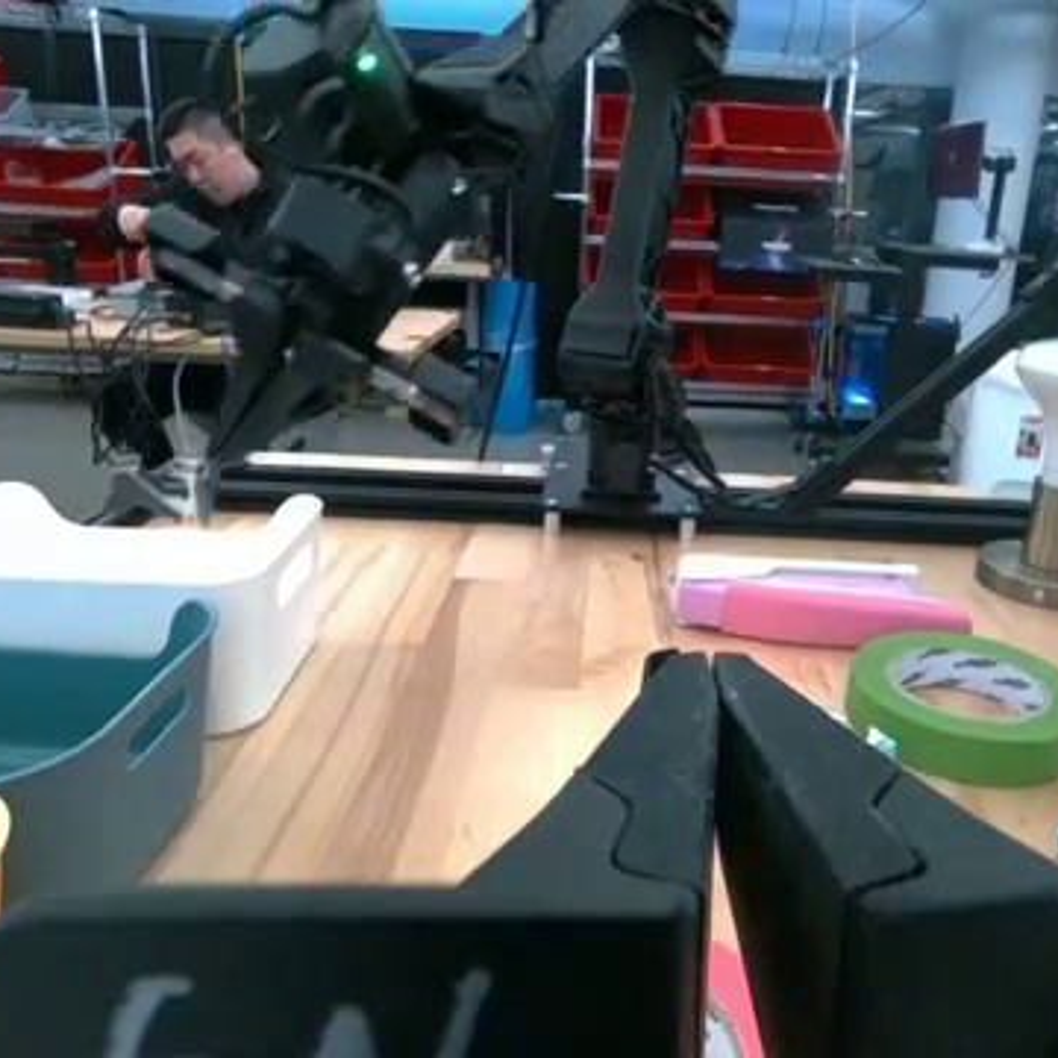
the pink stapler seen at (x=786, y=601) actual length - 0.174 metres
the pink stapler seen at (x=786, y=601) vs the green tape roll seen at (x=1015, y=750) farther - the pink stapler
